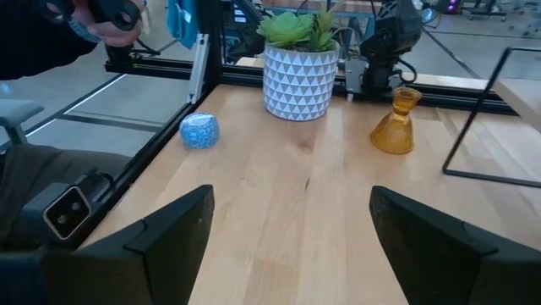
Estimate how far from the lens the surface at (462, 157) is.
about 43.0 centimeters
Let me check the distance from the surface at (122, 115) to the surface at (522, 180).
about 231.1 centimeters
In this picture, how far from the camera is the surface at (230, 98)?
about 57.2 centimeters
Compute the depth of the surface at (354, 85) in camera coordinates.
about 58.4 centimeters
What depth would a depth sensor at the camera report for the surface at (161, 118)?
about 209.4 centimeters
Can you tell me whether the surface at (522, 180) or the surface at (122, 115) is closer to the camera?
the surface at (522, 180)
